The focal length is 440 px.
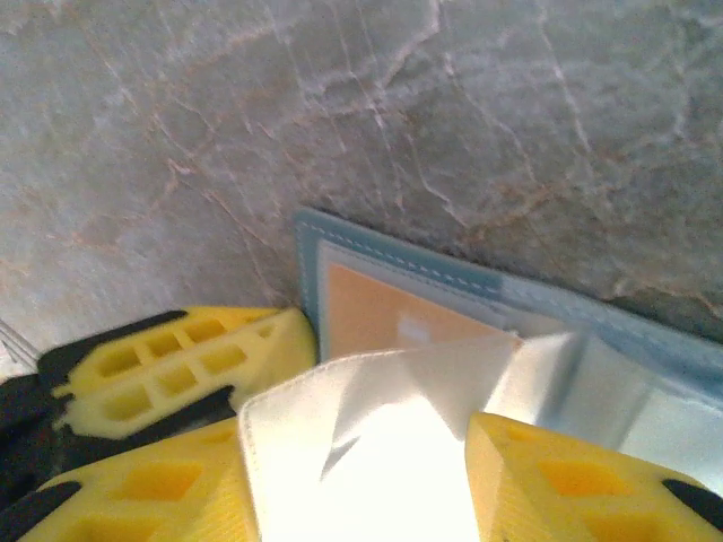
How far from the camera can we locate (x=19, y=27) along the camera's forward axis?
6.67 inches

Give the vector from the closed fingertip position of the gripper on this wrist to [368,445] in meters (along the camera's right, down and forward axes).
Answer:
(0.000, 0.010, 0.019)

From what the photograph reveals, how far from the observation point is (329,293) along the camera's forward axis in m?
0.13

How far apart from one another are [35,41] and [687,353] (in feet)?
0.74

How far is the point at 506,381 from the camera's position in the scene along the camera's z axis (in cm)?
9.7

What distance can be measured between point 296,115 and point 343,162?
0.02m

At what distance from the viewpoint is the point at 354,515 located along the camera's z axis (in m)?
0.12

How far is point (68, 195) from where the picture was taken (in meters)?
0.21

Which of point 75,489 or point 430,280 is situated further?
point 430,280

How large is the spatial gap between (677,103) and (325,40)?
0.07 m

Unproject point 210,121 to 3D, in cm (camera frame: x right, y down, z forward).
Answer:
(-4.5, -4.2, 12.6)

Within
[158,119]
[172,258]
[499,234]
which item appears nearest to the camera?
[499,234]

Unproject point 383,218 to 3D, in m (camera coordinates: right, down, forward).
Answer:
(0.004, -0.012, 0.104)

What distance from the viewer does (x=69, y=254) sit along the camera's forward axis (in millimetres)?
256

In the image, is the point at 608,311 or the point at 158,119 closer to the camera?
the point at 608,311

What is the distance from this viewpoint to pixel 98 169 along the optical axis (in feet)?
0.60

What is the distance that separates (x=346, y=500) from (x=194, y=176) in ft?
0.35

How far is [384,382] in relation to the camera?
4.25 inches

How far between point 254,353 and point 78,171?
0.14 metres

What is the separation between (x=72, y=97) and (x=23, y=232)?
173 millimetres

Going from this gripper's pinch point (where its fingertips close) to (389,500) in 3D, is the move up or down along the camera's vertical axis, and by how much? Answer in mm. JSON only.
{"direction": "down", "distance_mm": 29}

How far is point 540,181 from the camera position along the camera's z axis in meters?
0.08

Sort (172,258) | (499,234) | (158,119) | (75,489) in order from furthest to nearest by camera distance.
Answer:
(172,258), (158,119), (499,234), (75,489)

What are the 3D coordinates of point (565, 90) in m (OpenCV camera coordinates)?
(0.032, -0.028, 0.070)

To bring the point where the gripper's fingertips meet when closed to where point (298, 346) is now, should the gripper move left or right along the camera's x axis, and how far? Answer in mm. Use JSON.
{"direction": "left", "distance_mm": 20}

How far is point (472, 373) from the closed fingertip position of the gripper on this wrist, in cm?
2.7

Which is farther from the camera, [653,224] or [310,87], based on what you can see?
[310,87]
